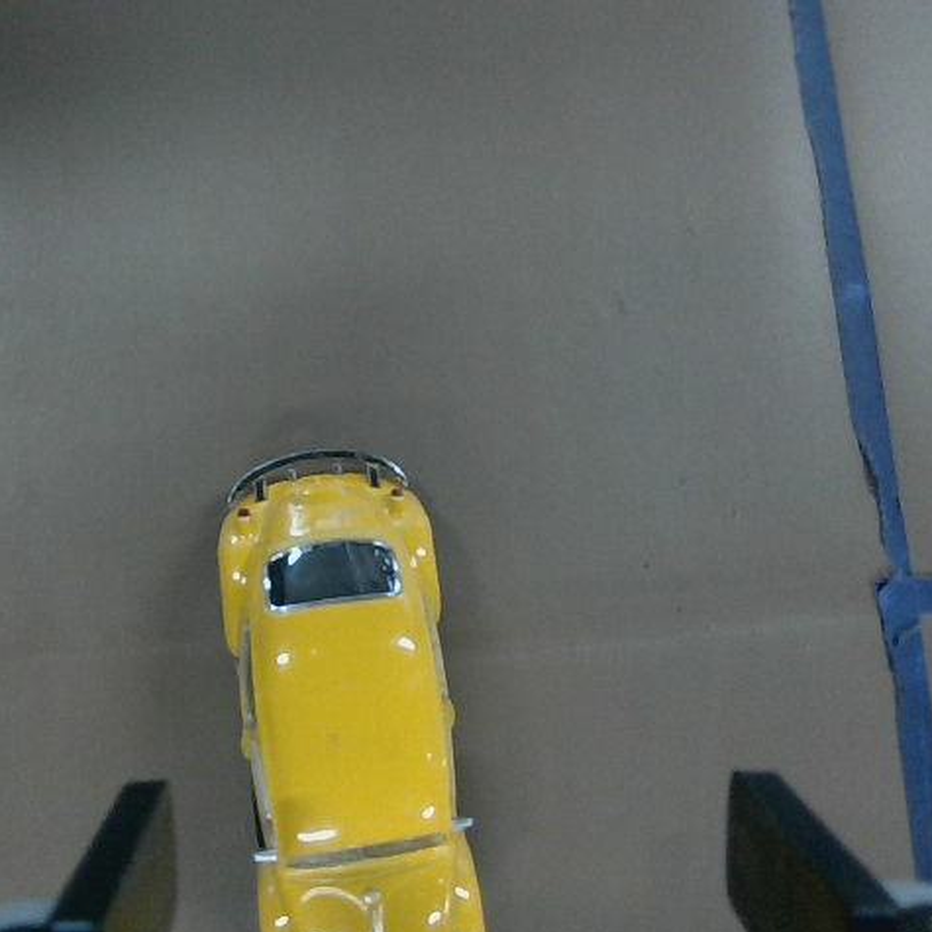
Input: Say the move that gets the fingers lined up with the yellow beetle car at x=326, y=544. Give it in cm.
Output: You'd go 2.2 centimeters left and 3.9 centimeters up.
Input: Determine if the end effector, advanced 5 centimeters along its pointing direction, would still be short of the yellow beetle car at x=326, y=544. (yes/no)
Output: no
